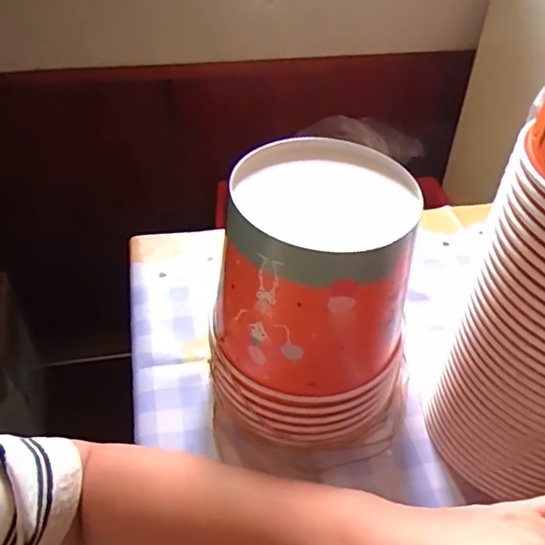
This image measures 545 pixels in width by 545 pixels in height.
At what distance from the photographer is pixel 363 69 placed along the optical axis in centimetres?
102.2

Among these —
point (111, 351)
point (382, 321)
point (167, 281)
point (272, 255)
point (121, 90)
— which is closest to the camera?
point (272, 255)

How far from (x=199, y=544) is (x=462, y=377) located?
221 millimetres

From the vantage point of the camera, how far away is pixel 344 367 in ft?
1.297

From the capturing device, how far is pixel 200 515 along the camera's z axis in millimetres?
293

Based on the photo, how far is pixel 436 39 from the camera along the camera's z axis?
1.305m

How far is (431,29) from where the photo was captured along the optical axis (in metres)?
1.270

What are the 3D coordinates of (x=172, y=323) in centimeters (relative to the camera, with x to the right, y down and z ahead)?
(-9.8, 5.0, 53.9)

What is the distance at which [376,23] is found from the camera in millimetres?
1203

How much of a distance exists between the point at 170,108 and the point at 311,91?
269 millimetres

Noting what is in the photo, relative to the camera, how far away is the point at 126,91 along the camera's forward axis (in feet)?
3.044

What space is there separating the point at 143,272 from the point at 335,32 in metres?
0.824

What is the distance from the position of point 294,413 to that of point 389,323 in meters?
0.101

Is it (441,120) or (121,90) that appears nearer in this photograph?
(121,90)

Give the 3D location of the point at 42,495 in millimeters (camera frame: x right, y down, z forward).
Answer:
(-128, 124, 305)

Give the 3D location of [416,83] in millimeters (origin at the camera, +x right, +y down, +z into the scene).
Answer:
(280, -368, 1069)

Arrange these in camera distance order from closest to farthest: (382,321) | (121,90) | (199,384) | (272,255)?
1. (272,255)
2. (382,321)
3. (199,384)
4. (121,90)

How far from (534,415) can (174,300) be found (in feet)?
1.115

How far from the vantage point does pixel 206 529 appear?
29.1cm

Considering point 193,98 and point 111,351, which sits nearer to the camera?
point 193,98

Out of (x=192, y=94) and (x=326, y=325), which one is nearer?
(x=326, y=325)

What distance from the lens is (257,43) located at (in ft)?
3.681

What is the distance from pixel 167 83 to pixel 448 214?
561mm
